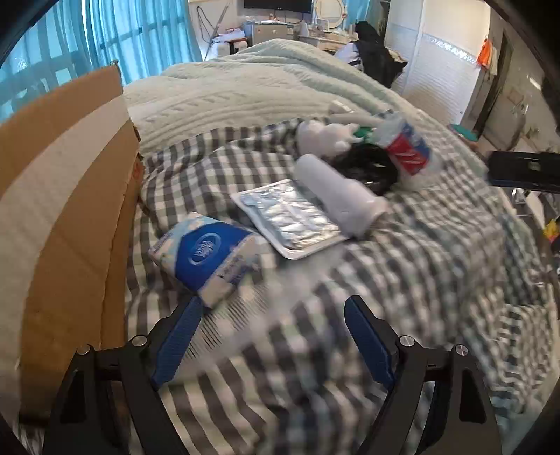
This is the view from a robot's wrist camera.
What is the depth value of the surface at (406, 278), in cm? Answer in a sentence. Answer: The surface at (406, 278) lies at roughly 14.6 cm from the camera.
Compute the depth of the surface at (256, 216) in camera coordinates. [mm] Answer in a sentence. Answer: The surface at (256, 216) is at a depth of 174 mm.
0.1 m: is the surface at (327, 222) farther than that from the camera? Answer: yes
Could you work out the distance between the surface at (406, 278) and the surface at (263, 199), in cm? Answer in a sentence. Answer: A string stretched from the surface at (406, 278) to the surface at (263, 199) would measure 13.9 cm.
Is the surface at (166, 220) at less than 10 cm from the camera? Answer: no
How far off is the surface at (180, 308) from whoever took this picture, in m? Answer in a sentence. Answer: The surface at (180, 308) is at a depth of 0.091 m.
